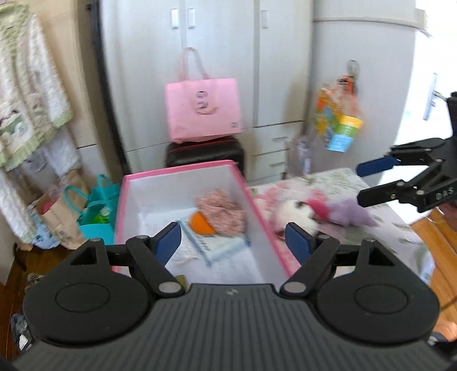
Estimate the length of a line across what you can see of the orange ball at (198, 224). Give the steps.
Physical size ≈ 4.3 cm
Endpoints: (191, 215), (207, 234)
Apparent size = √((207 - 191)² + (234 - 215)²) = 25 px
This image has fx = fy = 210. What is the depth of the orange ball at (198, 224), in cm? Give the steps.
Depth = focal length · physical size / apparent size = 210 · 4.3 / 25 = 36.1 cm
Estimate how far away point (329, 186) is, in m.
0.514
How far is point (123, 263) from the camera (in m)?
0.083
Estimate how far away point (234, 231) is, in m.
0.352
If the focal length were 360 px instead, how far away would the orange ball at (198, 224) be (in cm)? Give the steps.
Depth = focal length · physical size / apparent size = 360 · 4.3 / 25 = 61.9 cm
